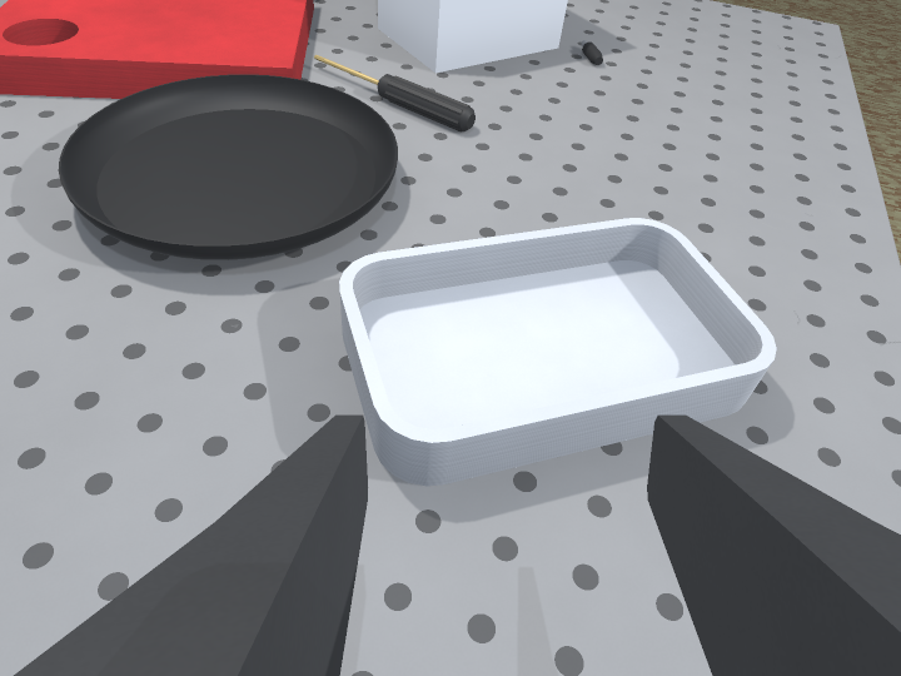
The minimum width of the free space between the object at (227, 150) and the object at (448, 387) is 3.6 cm.
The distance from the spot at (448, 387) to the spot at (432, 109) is 23.9 cm.
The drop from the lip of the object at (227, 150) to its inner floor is 1.7 cm.
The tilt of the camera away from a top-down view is 44 deg.
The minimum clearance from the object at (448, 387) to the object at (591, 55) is 25.3 cm.
